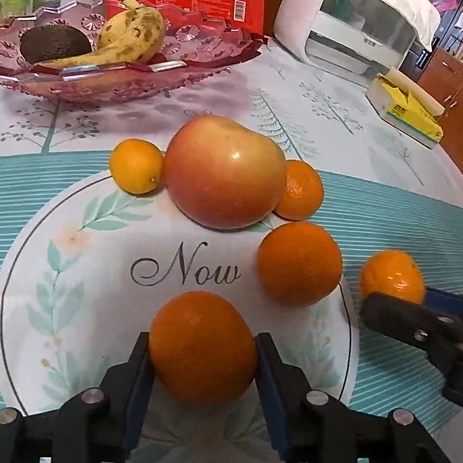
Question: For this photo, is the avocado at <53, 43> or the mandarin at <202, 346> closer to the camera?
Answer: Pretty sure it's the mandarin.

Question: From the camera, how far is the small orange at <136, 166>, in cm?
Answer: Depth: 15.3 cm.

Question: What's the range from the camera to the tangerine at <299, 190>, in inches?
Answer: I'd say 6.5 in.

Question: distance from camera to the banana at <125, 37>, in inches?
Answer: Close to 7.0 in.

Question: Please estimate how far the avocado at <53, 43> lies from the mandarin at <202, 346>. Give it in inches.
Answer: Looks like 11.0 in.

